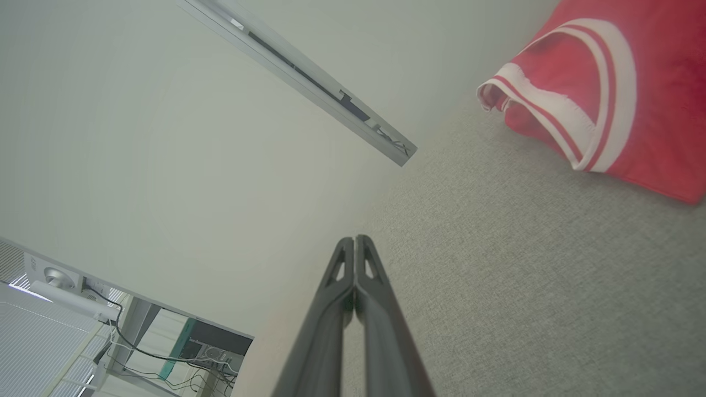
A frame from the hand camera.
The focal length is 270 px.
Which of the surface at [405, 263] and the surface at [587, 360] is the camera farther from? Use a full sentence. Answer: Of the surface at [405, 263] and the surface at [587, 360], the more distant from the viewpoint is the surface at [405, 263].
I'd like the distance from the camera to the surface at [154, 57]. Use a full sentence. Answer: The surface at [154, 57] appears at a camera distance of 25.1 in.
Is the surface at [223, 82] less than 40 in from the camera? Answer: Yes.
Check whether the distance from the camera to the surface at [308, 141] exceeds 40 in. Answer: No.
